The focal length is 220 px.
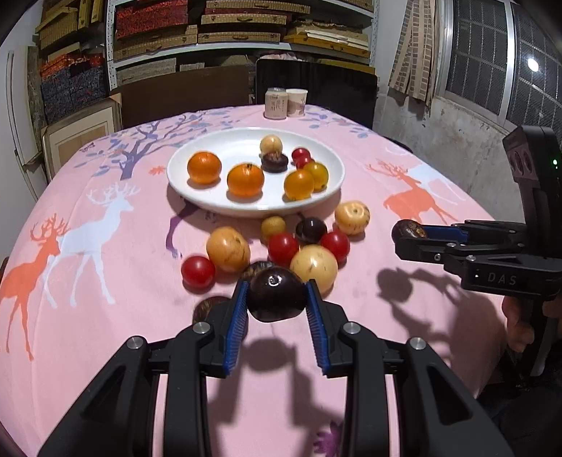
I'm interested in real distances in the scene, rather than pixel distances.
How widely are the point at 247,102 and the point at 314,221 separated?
1374mm

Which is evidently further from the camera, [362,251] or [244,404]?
[362,251]

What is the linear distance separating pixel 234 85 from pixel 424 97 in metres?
1.249

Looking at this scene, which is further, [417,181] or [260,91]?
[260,91]

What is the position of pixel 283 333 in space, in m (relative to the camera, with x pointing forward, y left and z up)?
(0.161, -0.002, -0.082)

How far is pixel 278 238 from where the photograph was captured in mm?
206

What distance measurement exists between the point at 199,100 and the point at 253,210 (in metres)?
1.323

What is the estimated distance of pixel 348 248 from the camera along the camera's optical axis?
8.32 inches

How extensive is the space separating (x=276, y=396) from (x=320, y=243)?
0.149 meters

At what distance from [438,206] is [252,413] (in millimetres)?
394

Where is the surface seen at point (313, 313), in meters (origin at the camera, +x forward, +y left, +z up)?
(0.095, -0.015, -0.039)

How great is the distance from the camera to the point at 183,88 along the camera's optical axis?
107.8 centimetres

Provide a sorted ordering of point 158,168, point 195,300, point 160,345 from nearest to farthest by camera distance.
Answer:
point 160,345 < point 195,300 < point 158,168

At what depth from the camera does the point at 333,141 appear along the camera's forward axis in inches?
19.01

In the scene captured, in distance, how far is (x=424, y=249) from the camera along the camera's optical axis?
141mm

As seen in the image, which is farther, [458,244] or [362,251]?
[362,251]

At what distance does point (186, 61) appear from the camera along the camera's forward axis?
1024mm

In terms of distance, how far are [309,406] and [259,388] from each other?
38 millimetres

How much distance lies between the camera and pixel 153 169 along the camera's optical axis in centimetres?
33.8

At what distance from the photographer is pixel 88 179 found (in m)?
0.308

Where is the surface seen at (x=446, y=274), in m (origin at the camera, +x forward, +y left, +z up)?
(0.208, -0.198, -0.054)

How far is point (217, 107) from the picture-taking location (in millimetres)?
1238

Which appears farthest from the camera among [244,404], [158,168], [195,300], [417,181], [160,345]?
[417,181]
